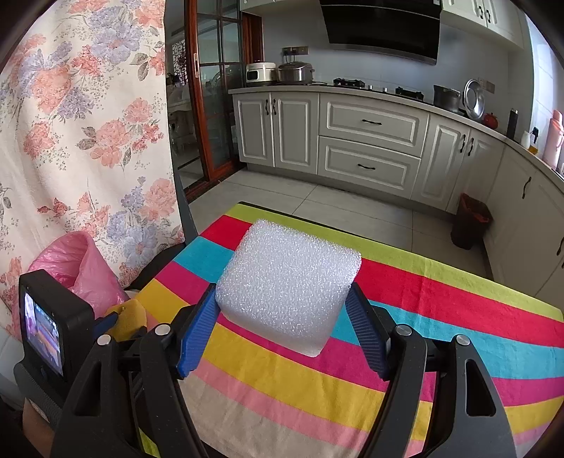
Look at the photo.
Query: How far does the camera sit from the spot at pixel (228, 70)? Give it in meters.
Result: 1.590m
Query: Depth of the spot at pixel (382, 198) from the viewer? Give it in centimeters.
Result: 149.7cm
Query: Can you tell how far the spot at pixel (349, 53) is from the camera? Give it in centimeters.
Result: 130.6cm
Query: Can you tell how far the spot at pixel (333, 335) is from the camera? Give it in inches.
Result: 8.6in
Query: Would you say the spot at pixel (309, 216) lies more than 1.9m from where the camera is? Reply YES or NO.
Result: NO
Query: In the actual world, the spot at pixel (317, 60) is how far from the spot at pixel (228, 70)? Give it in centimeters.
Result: 82.8cm
